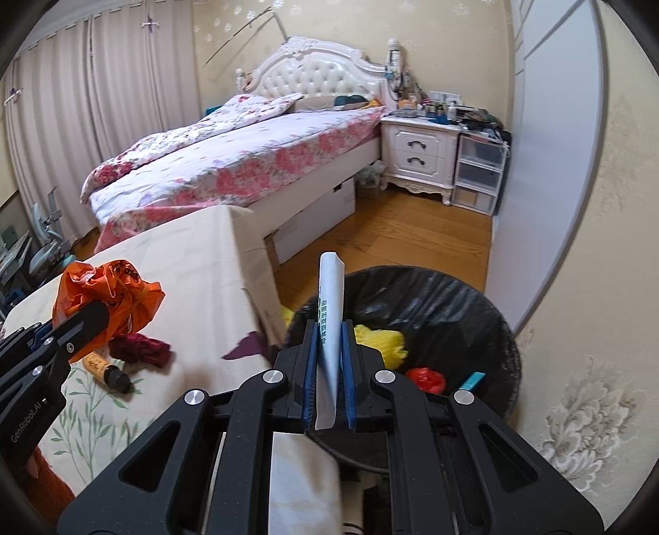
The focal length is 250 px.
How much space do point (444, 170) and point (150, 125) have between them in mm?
3019

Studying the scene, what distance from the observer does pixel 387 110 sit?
159.5 cm

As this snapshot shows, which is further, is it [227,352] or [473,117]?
[473,117]

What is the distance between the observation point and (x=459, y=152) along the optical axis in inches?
54.69

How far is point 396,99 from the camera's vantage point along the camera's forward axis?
64.06 inches

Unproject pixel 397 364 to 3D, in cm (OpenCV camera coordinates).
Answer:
(8.5, 12.6, 29.7)

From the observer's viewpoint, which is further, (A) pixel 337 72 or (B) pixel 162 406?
(A) pixel 337 72

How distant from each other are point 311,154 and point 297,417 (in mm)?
1160

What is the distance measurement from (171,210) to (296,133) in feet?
2.282

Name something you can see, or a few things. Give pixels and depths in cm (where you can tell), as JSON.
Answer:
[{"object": "dark red scrap", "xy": [140, 348], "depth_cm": 16.7}, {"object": "black-lined trash bin", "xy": [432, 288], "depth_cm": 33.2}, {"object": "small brown bottle", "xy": [105, 370]}, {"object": "red wad", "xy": [426, 378], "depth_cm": 27.7}, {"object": "orange bag", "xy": [111, 288]}, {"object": "flat white packet", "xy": [331, 296], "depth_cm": 12.8}]

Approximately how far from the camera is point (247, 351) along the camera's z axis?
0.187 m

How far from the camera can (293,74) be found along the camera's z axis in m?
1.899

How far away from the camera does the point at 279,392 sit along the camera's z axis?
0.240 feet

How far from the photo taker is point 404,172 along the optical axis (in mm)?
1647

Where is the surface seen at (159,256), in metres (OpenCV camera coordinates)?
(-0.248, -0.013, 0.308)

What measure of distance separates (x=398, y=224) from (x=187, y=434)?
4.990 ft

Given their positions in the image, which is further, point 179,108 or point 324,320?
point 179,108

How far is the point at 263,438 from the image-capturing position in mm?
57
